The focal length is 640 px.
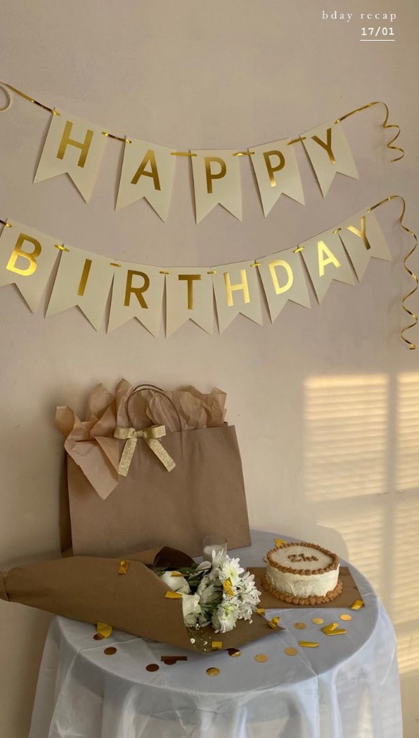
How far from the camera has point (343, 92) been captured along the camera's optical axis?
1.76m

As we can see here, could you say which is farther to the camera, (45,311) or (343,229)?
(343,229)

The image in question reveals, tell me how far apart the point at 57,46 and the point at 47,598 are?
120cm

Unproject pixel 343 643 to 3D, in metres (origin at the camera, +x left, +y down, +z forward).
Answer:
(-0.24, 0.49, 1.16)

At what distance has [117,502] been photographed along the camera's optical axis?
1444mm

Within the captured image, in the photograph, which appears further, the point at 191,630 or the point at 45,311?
the point at 45,311

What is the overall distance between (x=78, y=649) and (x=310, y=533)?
2.83ft

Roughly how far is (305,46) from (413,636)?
177cm

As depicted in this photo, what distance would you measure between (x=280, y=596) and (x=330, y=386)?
70cm

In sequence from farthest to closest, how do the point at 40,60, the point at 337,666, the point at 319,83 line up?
the point at 319,83 → the point at 40,60 → the point at 337,666

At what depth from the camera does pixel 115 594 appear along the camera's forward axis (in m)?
1.20

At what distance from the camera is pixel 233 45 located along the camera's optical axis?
162cm

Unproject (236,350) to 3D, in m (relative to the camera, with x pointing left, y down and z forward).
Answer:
(-0.07, -0.05, 1.70)

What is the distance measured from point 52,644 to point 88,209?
0.95m

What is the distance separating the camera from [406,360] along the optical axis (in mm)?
1943

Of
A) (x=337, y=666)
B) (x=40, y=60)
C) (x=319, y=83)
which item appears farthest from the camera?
(x=319, y=83)

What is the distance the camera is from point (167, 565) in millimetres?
1390

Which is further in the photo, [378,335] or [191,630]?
[378,335]

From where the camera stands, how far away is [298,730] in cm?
106

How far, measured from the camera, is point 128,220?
1556 mm

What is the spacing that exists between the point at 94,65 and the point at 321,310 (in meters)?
0.86

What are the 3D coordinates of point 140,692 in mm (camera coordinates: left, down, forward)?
(114, 529, 1058)

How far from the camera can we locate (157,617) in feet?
3.79
